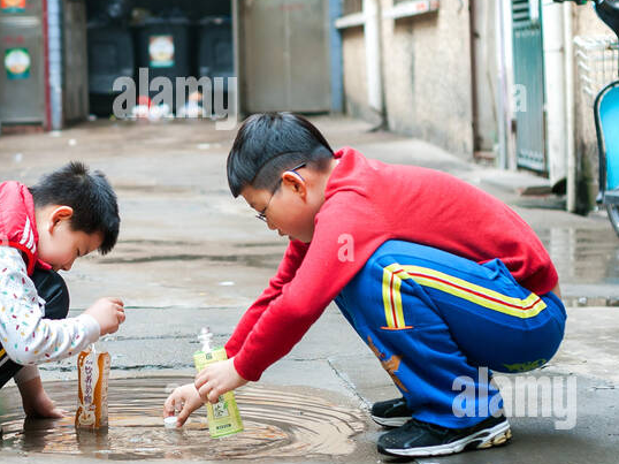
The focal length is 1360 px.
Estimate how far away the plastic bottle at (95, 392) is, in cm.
358.4
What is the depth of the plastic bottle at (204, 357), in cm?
340.2
